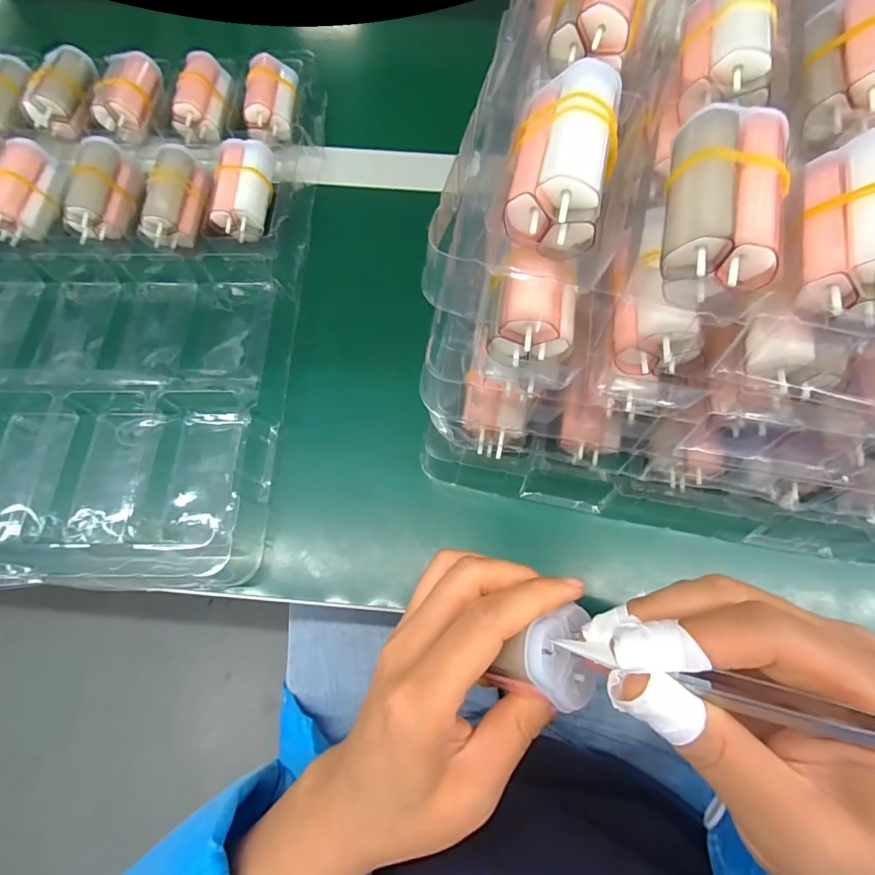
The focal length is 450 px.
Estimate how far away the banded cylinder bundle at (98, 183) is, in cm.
30.2
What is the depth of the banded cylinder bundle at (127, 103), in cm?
33.6
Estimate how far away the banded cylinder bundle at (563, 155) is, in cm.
16.8
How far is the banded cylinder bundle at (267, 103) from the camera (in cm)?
33.5
